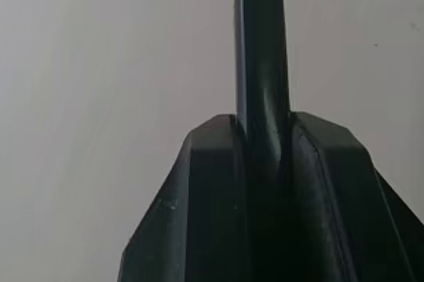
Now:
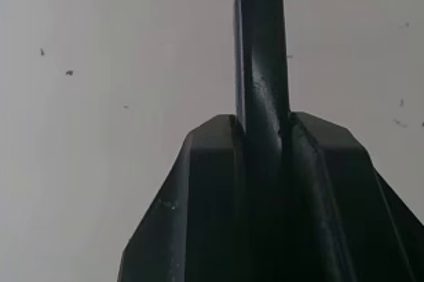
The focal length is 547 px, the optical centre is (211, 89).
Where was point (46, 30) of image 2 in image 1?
out of view
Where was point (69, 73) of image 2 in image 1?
out of view
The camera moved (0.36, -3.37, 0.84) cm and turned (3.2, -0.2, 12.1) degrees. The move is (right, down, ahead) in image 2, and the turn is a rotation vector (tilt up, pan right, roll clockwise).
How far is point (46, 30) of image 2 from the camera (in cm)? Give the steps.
Match in image 1: out of view, so can't triangulate
Depth ≈ 23.6 cm
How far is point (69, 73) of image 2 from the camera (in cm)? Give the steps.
Match in image 1: out of view, so can't triangulate
Depth ≈ 21.7 cm
